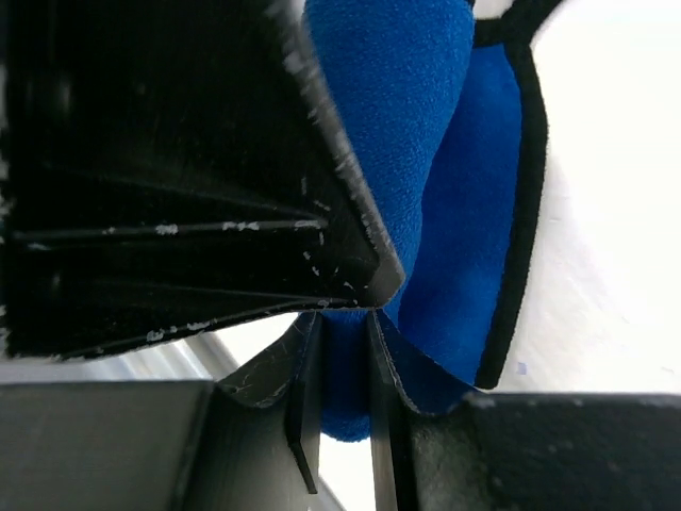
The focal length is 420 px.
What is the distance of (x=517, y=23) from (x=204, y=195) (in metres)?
0.135

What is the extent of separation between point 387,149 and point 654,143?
0.094 meters

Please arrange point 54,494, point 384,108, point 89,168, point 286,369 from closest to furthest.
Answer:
1. point 54,494
2. point 89,168
3. point 286,369
4. point 384,108

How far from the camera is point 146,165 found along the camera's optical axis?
0.064 meters

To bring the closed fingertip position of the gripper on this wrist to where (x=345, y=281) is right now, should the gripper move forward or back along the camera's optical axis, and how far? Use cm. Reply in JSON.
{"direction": "back", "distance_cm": 5.2}

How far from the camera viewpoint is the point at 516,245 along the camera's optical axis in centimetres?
15.7

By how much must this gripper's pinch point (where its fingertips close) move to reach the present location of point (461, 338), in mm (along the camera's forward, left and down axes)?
(14, -45, 12)

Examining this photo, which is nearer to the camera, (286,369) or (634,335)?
(286,369)

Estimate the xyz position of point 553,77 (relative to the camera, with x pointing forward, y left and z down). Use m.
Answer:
(0.146, -0.072, -0.065)

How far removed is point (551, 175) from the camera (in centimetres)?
15.2

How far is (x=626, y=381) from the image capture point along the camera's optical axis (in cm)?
15.6

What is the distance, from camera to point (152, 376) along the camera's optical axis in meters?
0.267

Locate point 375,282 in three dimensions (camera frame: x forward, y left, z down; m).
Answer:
(0.102, -0.006, 0.005)

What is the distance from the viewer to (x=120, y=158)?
61 millimetres

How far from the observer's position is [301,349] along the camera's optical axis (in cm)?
9.8

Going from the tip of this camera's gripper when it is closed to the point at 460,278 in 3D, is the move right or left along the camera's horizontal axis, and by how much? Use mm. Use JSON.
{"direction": "right", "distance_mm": 44}

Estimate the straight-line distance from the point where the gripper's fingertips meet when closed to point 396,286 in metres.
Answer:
0.046

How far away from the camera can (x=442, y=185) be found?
0.519 ft

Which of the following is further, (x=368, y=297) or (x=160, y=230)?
(x=368, y=297)

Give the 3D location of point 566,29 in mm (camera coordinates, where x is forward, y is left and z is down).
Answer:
(141, -74, -80)

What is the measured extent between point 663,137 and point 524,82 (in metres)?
0.049

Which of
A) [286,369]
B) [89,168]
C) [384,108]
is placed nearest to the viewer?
[89,168]

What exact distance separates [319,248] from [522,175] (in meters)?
0.100

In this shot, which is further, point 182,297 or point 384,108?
point 384,108

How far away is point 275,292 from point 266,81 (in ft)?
0.150

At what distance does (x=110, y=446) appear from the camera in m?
0.031

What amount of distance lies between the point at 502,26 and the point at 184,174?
0.444ft
